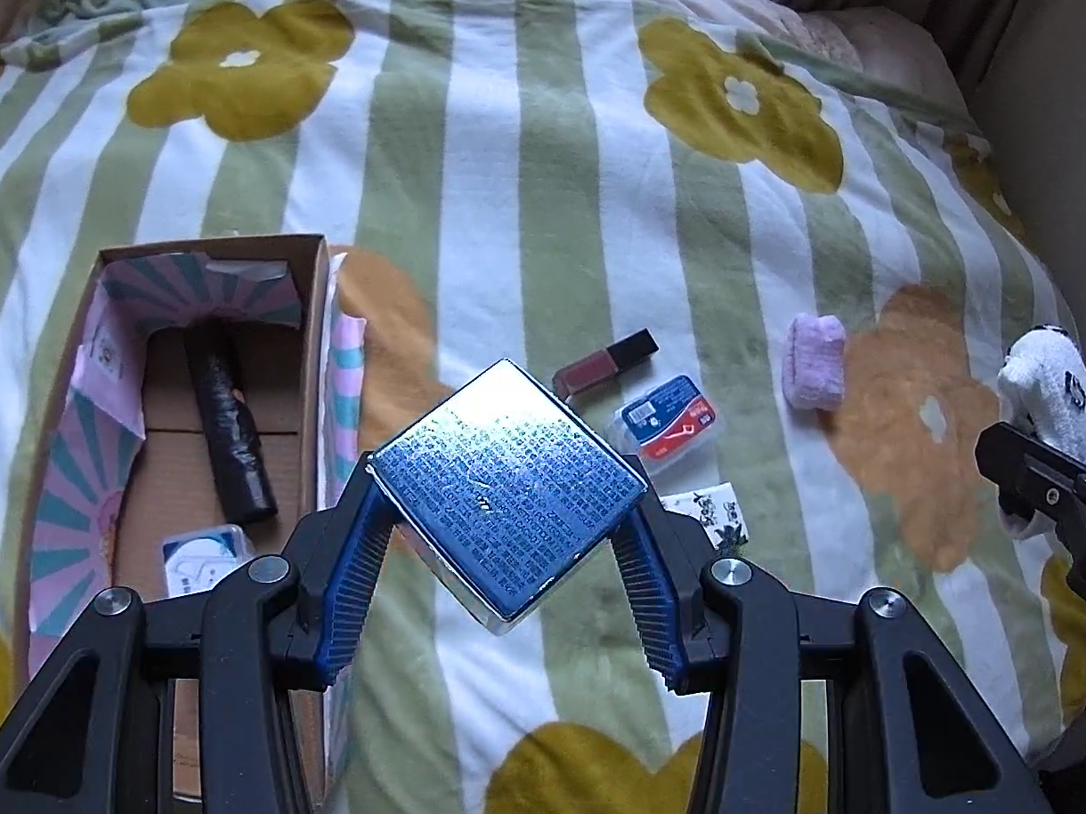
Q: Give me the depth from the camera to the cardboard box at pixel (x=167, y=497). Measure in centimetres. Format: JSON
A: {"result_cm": 31.7}
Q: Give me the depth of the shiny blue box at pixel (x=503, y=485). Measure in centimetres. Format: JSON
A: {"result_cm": 10.2}
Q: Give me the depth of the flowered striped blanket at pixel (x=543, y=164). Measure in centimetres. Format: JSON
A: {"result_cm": 46.8}
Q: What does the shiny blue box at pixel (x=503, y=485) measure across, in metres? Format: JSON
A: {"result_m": 0.041}
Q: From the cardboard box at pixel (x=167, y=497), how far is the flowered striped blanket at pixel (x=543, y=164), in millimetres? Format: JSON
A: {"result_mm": 404}
